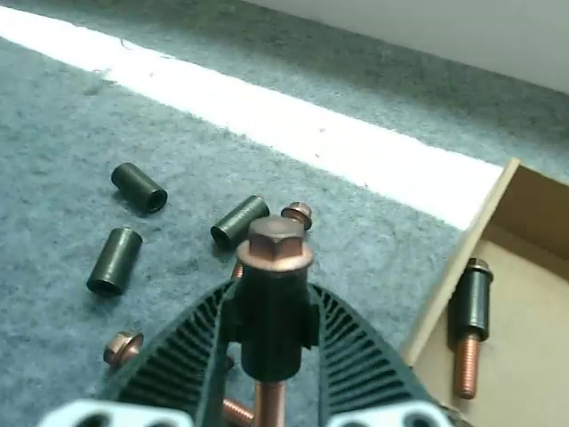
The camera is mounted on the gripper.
Of the pair the sleeved bolt at 277,254 and the spot at pixel 185,216, the one farther out is the spot at pixel 185,216.
Of the pair the spot at pixel 153,378 and the spot at pixel 315,36, the one farther out is the spot at pixel 315,36.
Of the pair the spot at pixel 489,90 and the spot at pixel 24,309, the one farther out is the spot at pixel 489,90.
Of the pair the spot at pixel 295,18 and the spot at pixel 34,192, the one farther out is the spot at pixel 295,18.
A string stretched from the spot at pixel 295,18 to the sleeved bolt at 277,254 would measure 0.404m.
